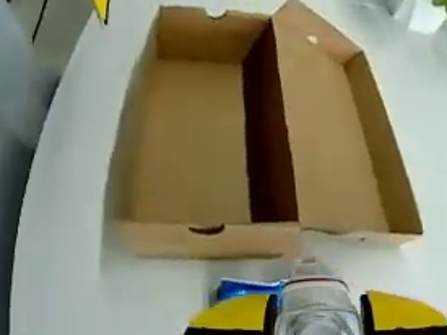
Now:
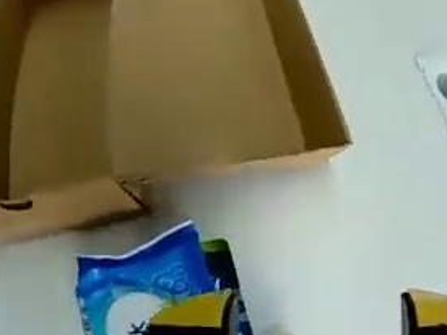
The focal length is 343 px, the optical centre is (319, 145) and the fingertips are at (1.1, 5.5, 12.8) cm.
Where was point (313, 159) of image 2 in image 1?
[394, 241]
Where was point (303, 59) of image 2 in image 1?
[391, 167]
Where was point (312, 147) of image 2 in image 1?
[395, 231]
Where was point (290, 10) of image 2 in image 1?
[383, 131]
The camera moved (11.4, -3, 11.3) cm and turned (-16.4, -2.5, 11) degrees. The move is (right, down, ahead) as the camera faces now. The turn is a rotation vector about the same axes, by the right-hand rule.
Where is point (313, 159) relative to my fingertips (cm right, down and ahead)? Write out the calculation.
Match in image 1: (394, 241)
Lens distortion: too large to triangulate
Depth ≈ 24.9 cm
Right of the camera = (x − centre x) × depth / focal length = (313 − 319) × 24.9 / 343 = -0.4 cm
Down from the camera = (y − centre y) × depth / focal length = (159 − 145) × 24.9 / 343 = 1.0 cm
Offset = (right, down, depth) − fingertips = (-0.4, 1.0, 24.9) − (1.1, 5.5, 12.8) = (-1.5, -4.5, 12.1) cm
If I closed now, would that point be between the fingertips? no
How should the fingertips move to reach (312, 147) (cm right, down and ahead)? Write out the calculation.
Match in image 1: (395, 231)
Lens distortion: small
Without the rotation = (395, 231) rotated by (16.4, 2.5, -11) degrees = (414, 115)
Parallax in x = 414 − 312 = 102 px
Pixels from centre = 414 − 319 = 95 px
Depth = (focal length × move right − pixels from centre × move ahead) / parallax = (343 × 11.4 − 95 × 11.3) / 102 = (3910.2 − 1073.5) / 102 = 2836.7 / 102 = 27.8 cm
Right of the camera = (x − centre x) × depth / focal length = (312 − 319) × 27.8 / 343 = -0.6 cm
Down from the camera = (y − centre y) × depth / focal length = (147 − 145) × 27.8 / 343 = 0.2 cm
Offset = (right, down, depth) − fingertips = (-0.6, 0.2, 27.8) − (1.1, 5.5, 12.8) = (-1.7, -5.3, 15.0) cm
If I closed now, would that point be between the fingertips? no
